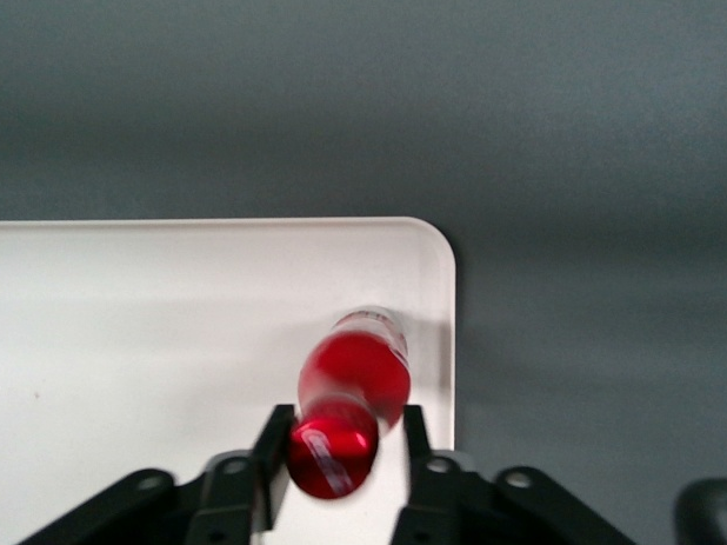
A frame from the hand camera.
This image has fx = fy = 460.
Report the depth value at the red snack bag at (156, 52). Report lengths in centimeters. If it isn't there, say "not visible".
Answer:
not visible
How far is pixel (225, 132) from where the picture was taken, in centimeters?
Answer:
32.0
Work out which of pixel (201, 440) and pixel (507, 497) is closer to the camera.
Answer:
pixel (507, 497)
